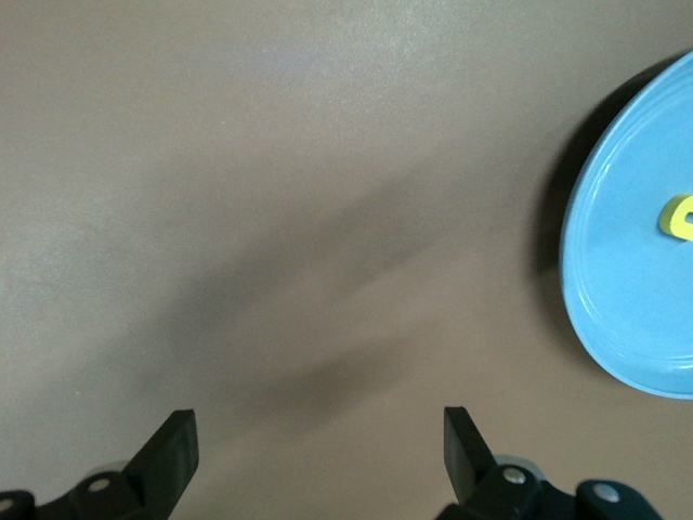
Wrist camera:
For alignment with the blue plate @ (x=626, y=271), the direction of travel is right.
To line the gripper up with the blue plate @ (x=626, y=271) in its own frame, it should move 17 cm right and 5 cm up.
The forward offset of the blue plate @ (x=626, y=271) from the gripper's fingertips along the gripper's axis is 8 cm.
